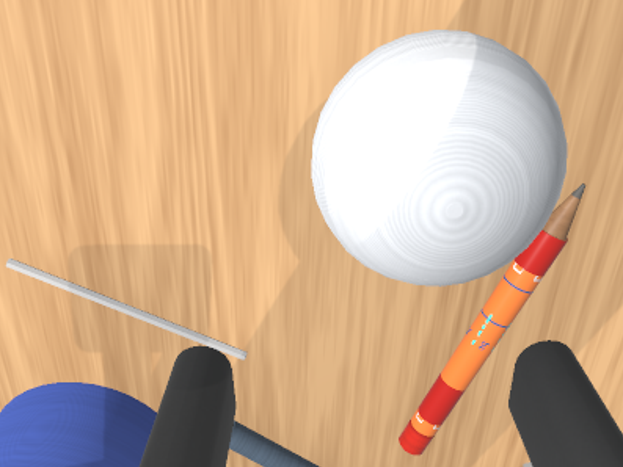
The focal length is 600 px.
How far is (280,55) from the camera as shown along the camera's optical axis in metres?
0.160

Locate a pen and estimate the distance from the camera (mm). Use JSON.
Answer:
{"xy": [490, 326], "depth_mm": 181}

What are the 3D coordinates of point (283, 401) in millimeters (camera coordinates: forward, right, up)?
(208, -10, -59)

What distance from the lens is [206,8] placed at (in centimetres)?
15.6

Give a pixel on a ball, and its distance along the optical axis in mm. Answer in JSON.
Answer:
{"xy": [438, 157], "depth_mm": 113}

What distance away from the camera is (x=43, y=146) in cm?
17.2

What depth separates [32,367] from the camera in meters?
0.205

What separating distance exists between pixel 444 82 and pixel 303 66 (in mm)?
55

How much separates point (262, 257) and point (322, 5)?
0.238ft

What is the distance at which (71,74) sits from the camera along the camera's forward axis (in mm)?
164

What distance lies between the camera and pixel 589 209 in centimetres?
17.5

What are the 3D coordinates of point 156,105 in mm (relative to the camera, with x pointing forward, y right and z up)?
(167, -42, 34)

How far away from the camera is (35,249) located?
186mm

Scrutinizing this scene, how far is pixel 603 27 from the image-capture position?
0.155 meters
